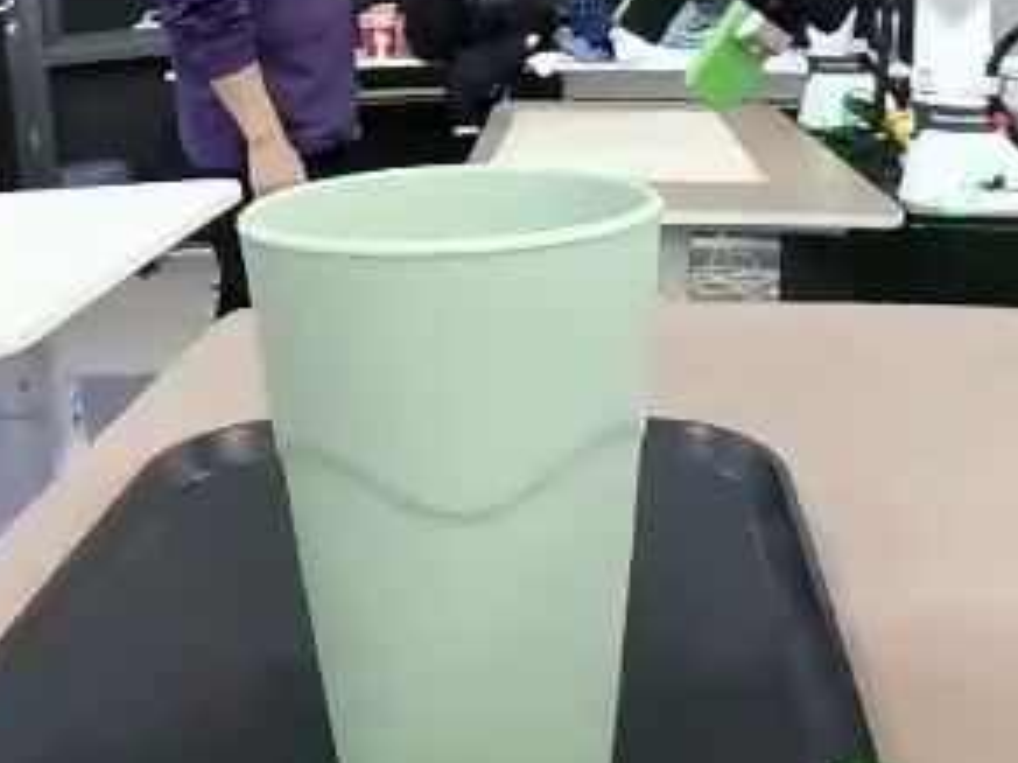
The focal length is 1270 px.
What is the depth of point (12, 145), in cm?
459.9
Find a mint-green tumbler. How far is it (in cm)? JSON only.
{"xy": [449, 309], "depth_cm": 22.3}
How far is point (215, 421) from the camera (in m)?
0.614
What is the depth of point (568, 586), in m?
0.260
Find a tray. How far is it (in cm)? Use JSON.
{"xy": [155, 691], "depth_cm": 38.6}
